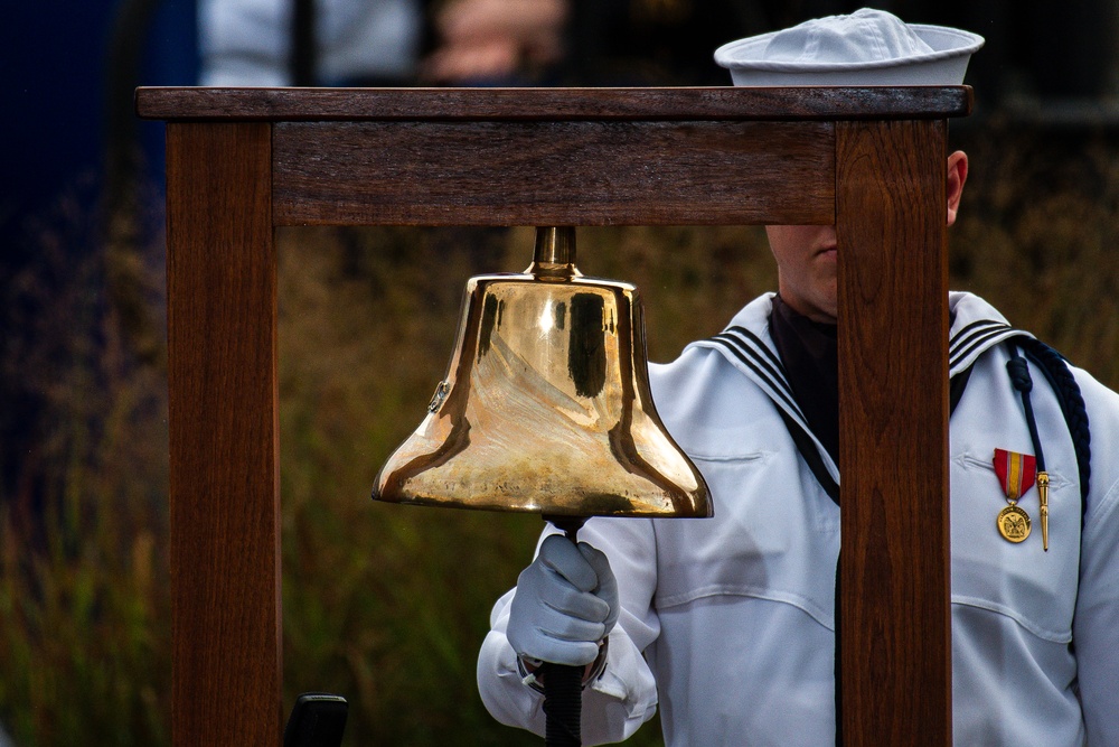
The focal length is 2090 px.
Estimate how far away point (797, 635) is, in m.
2.003
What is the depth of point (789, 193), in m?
1.630
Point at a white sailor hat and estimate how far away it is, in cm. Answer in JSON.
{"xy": [852, 53], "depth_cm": 199.7}
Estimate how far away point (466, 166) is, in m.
1.628
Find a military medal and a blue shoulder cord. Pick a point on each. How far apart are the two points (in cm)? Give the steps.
Military medal: pixel (1014, 489), depth ≈ 199.4 cm
Blue shoulder cord: pixel (1026, 405), depth ≈ 203.4 cm
Gap across the image ≈ 8.2 cm
Depth gap = 203.4 − 199.4 = 4.0 cm
Total distance = √(gap across the image² + depth gap²) = √(8.2² + 4.0²) = 9.1 cm
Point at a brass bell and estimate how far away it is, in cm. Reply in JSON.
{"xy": [547, 402], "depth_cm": 168.0}
